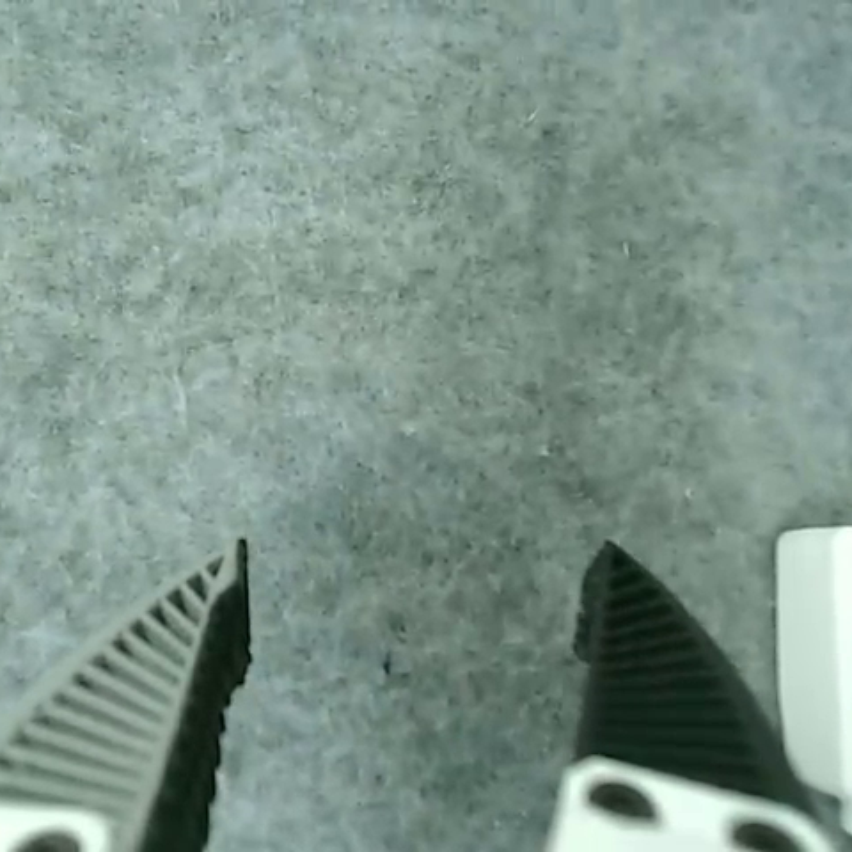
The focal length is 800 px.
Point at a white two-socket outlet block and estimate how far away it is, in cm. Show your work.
Pixel: (838, 572)
Edge pixels: (840, 528), (840, 797)
Size in pixels = 797 - 528 = 269 px
Real size ≈ 4.9 cm
Depth = focal length * real size / size in pixels = 800 * 4.9 / 269 = 14.6 cm
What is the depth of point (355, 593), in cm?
15.9
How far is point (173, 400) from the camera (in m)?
0.16
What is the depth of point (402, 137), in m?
0.18
